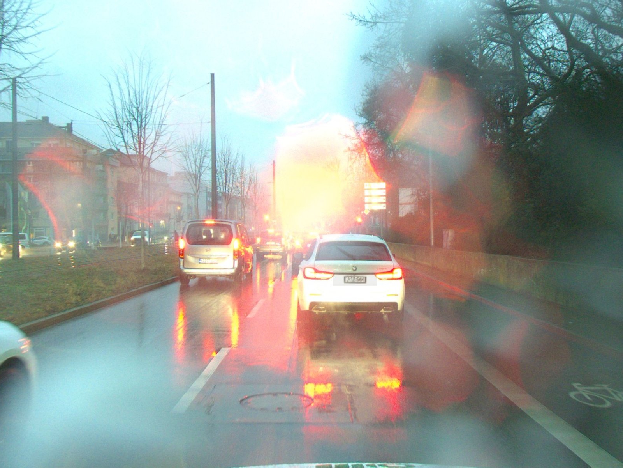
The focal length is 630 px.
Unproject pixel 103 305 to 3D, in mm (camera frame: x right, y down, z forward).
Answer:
(-4209, 1374, 12885)

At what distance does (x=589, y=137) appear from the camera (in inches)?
603

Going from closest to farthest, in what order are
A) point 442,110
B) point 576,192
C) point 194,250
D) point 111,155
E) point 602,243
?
point 602,243, point 576,192, point 194,250, point 111,155, point 442,110

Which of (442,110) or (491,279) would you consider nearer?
(491,279)

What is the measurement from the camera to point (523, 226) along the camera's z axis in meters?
18.6

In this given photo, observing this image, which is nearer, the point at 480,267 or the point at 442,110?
the point at 480,267

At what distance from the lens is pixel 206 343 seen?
1724cm

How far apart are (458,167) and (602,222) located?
443 inches

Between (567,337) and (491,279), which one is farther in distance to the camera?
(491,279)

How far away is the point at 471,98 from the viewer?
19.3m

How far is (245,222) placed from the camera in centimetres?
1750

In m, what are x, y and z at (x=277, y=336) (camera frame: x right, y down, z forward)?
(-0.53, 1.52, 9.80)

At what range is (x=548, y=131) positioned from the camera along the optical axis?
15269mm

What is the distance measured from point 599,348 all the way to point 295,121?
1788 inches

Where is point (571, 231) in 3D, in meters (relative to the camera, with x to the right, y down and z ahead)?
(6.33, -0.06, 15.09)

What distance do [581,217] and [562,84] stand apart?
126 inches

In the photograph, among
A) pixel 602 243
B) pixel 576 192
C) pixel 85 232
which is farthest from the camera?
pixel 85 232

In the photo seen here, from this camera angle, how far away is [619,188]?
11988mm

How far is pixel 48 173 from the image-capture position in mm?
48006

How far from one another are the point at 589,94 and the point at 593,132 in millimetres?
909

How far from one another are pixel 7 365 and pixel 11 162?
49166 millimetres

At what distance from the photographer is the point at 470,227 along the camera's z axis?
77.9 ft

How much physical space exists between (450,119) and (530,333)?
46.7ft
